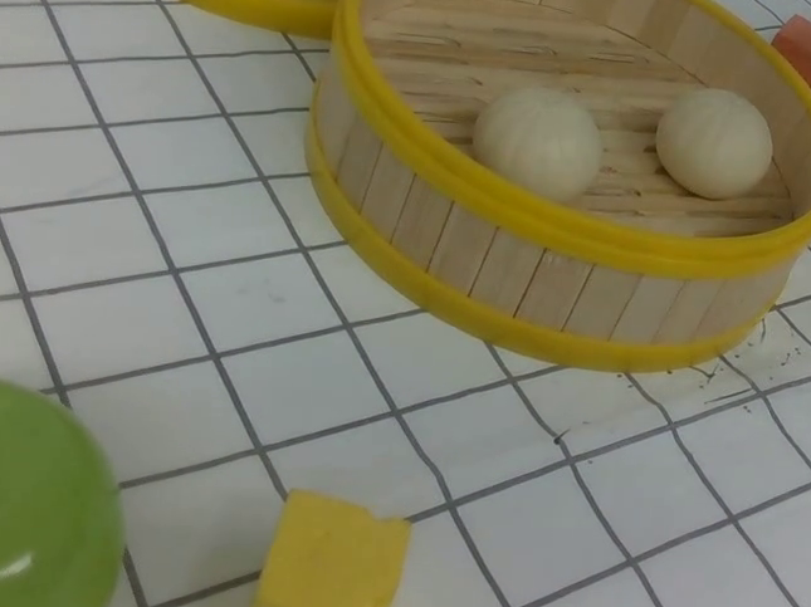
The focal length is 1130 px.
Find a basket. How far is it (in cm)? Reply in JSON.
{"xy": [623, 280], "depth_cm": 40.6}
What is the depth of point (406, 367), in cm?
40.1
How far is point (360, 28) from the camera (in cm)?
43.1
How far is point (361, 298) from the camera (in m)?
0.418
